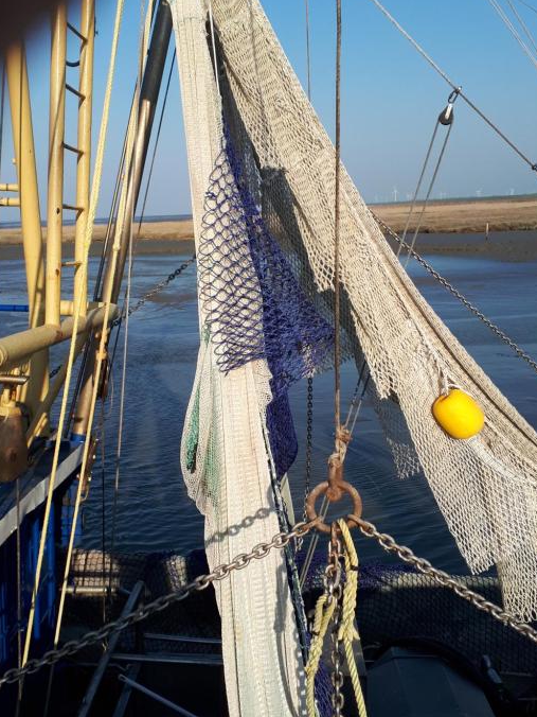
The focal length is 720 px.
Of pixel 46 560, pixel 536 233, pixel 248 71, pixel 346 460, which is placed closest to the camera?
pixel 248 71

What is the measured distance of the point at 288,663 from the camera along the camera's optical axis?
251 centimetres

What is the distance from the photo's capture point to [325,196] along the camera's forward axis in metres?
3.09

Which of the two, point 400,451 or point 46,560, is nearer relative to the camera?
point 400,451

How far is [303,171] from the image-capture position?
10.5 feet

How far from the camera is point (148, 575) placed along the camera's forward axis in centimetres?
543

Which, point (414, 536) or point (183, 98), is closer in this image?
point (183, 98)

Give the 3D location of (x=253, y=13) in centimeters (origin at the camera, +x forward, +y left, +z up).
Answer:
(339, 7, 162)

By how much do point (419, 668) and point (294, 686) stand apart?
1880 mm

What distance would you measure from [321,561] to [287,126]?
3333 millimetres

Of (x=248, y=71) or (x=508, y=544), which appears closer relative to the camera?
(x=508, y=544)

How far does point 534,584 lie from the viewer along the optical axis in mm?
2775

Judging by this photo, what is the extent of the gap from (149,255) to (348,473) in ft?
135

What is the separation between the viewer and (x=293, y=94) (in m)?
3.26

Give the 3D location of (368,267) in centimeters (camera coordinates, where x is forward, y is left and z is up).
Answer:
(299, -41, 37)

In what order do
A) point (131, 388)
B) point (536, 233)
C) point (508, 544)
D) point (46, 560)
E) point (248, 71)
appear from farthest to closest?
1. point (536, 233)
2. point (131, 388)
3. point (46, 560)
4. point (248, 71)
5. point (508, 544)

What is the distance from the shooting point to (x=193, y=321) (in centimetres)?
2051

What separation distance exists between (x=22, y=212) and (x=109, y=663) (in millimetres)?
2719

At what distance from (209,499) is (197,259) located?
0.99m

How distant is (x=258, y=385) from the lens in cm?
299

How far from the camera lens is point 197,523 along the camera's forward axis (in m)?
8.06

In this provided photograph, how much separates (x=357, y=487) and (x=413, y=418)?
6193 millimetres

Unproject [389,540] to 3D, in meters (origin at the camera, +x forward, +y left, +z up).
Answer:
(2.42, -0.41, -0.61)
